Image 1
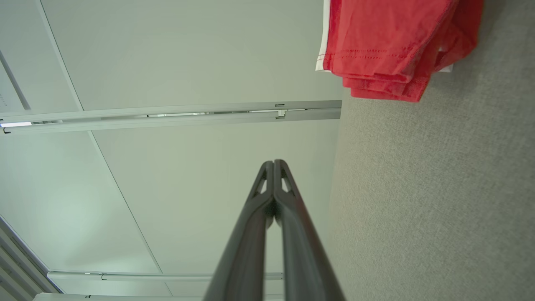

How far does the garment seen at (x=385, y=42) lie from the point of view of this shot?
0.124 metres.
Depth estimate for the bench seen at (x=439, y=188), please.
0.156 metres.
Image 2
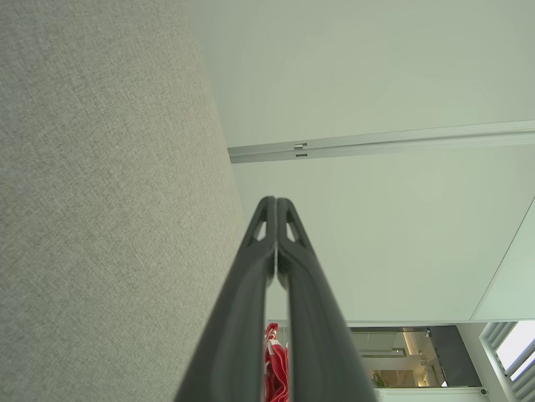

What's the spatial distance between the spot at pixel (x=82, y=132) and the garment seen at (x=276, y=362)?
0.523 metres.
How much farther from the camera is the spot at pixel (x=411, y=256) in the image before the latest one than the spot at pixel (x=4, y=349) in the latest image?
0.072 metres.
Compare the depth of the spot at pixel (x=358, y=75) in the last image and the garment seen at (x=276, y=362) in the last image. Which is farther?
The spot at pixel (x=358, y=75) in the last image.
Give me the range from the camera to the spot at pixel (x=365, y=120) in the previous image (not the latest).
0.258 metres.
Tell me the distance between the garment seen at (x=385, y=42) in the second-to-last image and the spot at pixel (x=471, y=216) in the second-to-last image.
0.128 metres.
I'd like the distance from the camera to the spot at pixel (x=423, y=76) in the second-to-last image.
0.120 metres.
